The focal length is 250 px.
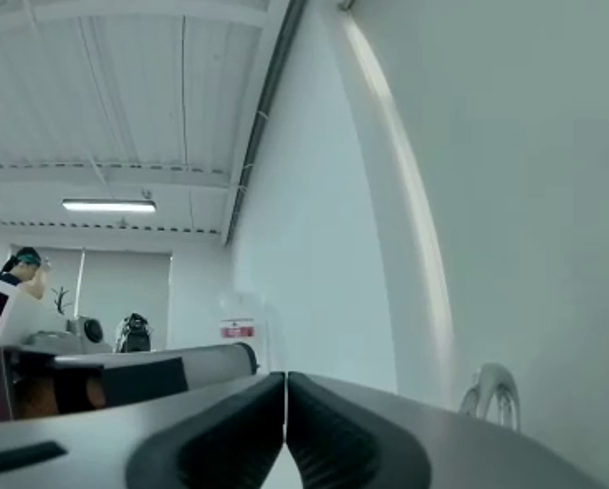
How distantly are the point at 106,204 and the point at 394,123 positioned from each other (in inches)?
121.12

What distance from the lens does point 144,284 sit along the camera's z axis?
12.631 feet

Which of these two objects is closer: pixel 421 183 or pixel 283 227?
pixel 421 183

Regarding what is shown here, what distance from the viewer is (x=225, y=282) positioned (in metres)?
4.200

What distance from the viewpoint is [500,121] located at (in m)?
0.426

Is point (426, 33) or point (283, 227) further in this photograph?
point (283, 227)

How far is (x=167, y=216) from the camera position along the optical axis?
3.682 meters

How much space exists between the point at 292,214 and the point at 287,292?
36.7cm

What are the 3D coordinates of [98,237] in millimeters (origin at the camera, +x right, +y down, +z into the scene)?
(-3694, -140, 3656)

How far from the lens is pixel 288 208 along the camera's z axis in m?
1.227

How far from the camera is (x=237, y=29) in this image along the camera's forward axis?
134.1 cm

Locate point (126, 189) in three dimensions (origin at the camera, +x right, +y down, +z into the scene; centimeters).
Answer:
(-235.7, -74.8, 282.7)

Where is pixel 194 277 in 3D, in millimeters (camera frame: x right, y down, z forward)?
(-1913, 577, 4071)

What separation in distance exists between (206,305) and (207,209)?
5.351ft

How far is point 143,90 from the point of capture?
1.627 m

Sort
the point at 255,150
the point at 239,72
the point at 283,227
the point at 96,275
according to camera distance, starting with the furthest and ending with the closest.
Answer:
the point at 96,275 > the point at 255,150 > the point at 239,72 > the point at 283,227

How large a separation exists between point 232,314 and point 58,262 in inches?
177.15

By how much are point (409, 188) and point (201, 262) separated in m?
4.159

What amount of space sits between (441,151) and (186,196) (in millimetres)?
3348

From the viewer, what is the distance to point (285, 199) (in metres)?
1.288

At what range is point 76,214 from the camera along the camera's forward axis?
10.414ft

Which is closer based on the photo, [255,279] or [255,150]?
[255,279]

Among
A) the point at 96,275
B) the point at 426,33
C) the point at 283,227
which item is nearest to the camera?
the point at 426,33
